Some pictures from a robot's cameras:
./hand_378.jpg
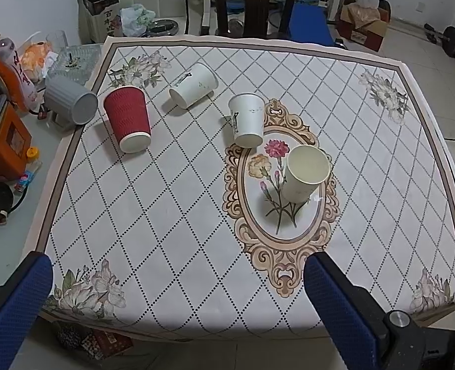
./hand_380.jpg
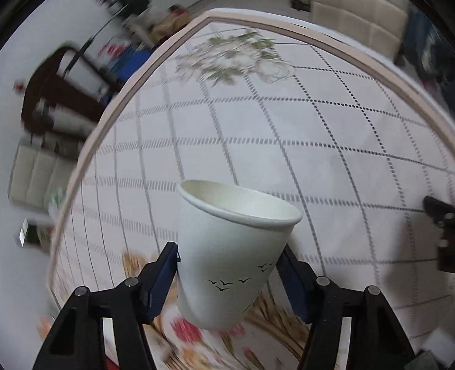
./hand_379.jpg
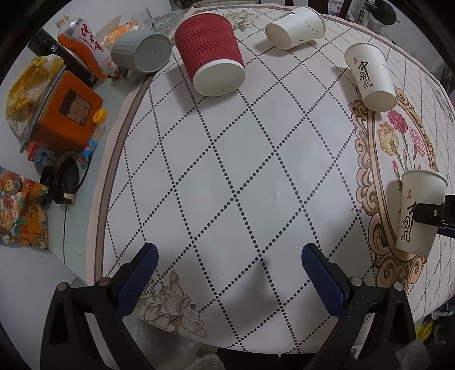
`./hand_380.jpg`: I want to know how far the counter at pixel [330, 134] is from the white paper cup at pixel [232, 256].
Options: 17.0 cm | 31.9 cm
17.0 cm

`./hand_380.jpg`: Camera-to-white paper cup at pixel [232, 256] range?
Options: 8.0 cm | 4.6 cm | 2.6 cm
8.0 cm

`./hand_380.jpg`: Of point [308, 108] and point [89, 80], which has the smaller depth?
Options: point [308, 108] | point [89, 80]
point [308, 108]

